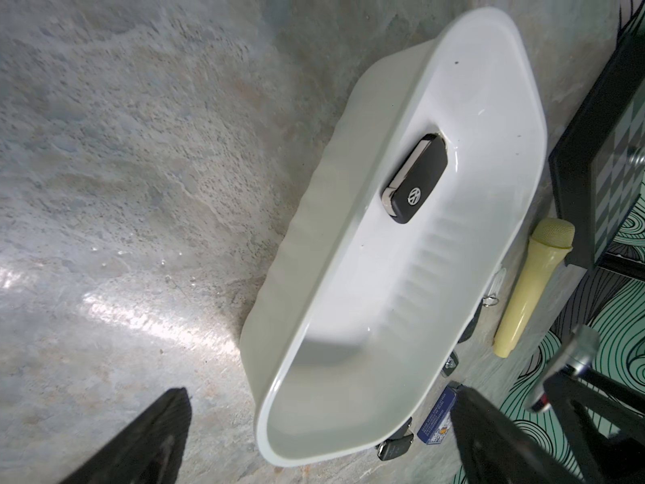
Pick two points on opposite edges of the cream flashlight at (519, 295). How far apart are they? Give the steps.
Physical size ≈ 21.8 cm
Edges: (493, 342), (564, 219)
Size in the image = √((564 − 493)² + (342 − 219)²) = 142 px
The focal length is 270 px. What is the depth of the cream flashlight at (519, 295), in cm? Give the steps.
Depth = focal length × physical size ÷ size in the image = 270 × 21.8 ÷ 142 = 41.5 cm
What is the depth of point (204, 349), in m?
0.171
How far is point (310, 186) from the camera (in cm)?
16.2
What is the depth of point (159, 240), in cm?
13.6
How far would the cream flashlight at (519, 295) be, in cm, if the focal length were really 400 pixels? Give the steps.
Depth = focal length × physical size ÷ size in the image = 400 × 21.8 ÷ 142 = 61.4 cm
